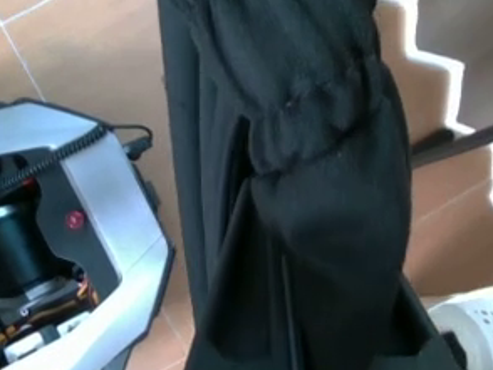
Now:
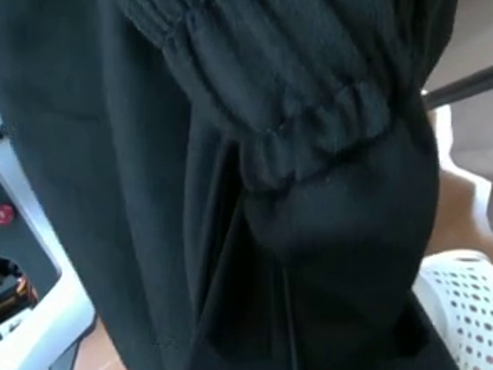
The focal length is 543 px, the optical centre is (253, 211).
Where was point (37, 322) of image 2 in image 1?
[95, 324]
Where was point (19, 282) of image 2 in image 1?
[80, 286]
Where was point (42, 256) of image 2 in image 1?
[106, 262]
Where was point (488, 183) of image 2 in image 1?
out of view
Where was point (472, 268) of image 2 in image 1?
out of view
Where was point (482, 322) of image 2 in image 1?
out of view
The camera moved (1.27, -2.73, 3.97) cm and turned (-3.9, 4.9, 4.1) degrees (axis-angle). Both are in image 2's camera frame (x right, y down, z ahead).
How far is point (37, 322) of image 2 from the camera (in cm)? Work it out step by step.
Same point in image 1: (95, 324)
Lens distortion: small
Corrected for the turn = (95, 324) rotated by (3.9, -4.9, -4.1) degrees = (53, 301)
Shift in y = 301 - 322 = -21 px
Pixels from centre = 301 - 211 = 90 px
Depth = (focal length * move down - pixels from centre * move ahead) / shift = (543 * (-2.73) - 90 * 3.97) / (-21) = (-1482.39 - 357.3) / (-21) = -1839.69 / (-21) = 87.6 cm
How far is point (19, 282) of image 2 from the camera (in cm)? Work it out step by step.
Same point in image 1: (80, 286)
Lens distortion: small
Corrected for the turn = (80, 286) rotated by (3.9, -4.9, -4.1) degrees = (34, 264)
Shift in y = 264 - 282 = -18 px
Pixels from centre = 264 - 211 = 53 px
Depth = (focal length * move down - pixels from centre * move ahead) / shift = (543 * (-2.73) - 53 * 3.97) / (-18) = (-1482.39 - 210.41) / (-18) = -1692.8 / (-18) = 94.0 cm
